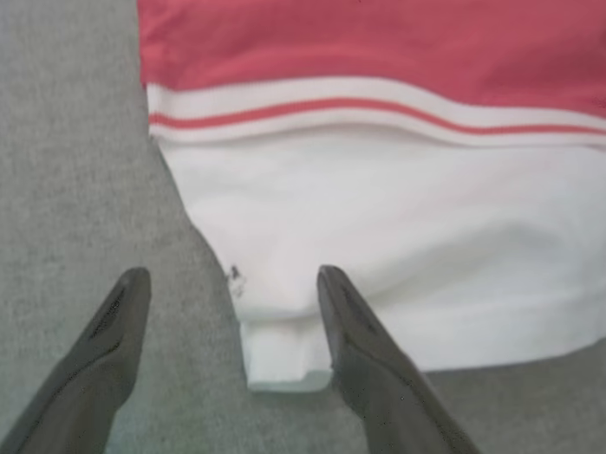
The range from the camera to the spot at pixel <247, 243> is 11.6 cm.
Of the spot at pixel <544, 45> and the spot at pixel <524, 199>, the one sitting further away is the spot at pixel <544, 45>.
The z-distance from the camera to the spot at pixel <263, 241> is 11.6 cm.
The spot at pixel <452, 350> lies at a distance from the spot at pixel <291, 393> of about 4.1 cm.
Between the spot at pixel <291, 393> and the spot at pixel <146, 150>, the one that lies farther from the camera is the spot at pixel <146, 150>.
distance from the spot at pixel <544, 45> to the spot at pixel <524, 199> is roughly 7.0 cm
